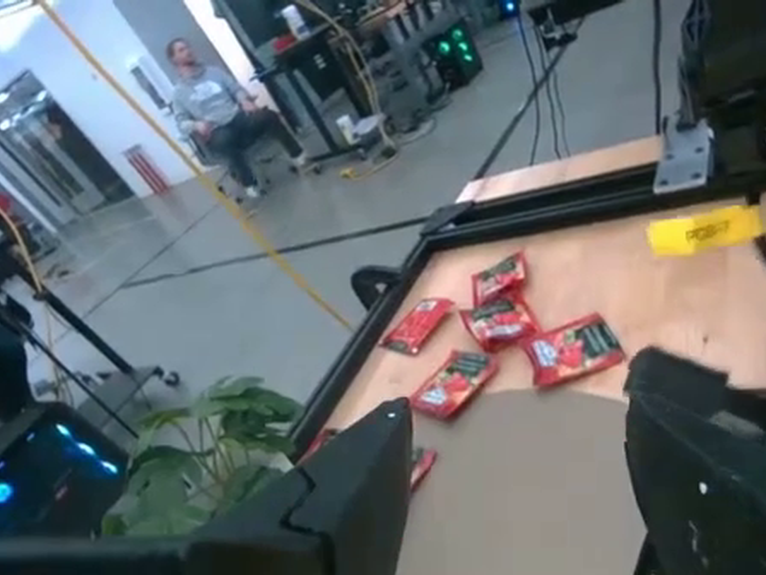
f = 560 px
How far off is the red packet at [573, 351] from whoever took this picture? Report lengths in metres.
0.446 metres

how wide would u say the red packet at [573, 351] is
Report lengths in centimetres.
7.0 centimetres

